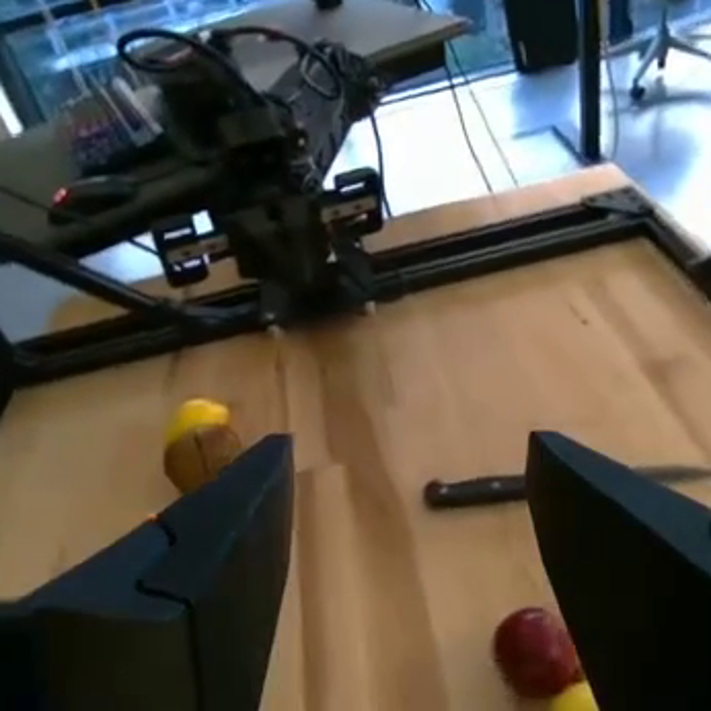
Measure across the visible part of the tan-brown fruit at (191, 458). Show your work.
True size ≈ 6.5 cm
Edge pixels: (166, 474), (235, 433)
Apparent size = √((235 - 166)² + (474 - 433)²) = 80 px
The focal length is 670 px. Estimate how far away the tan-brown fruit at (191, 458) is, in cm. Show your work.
Depth = focal length · true size / apparent size = 670 · 6.5 / 80 = 54.4 cm
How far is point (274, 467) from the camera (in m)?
0.090
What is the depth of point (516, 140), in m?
2.962
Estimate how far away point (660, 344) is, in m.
0.594
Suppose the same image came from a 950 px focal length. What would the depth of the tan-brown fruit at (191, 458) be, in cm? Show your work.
Depth = focal length · true size / apparent size = 950 · 6.5 / 80 = 77.2 cm
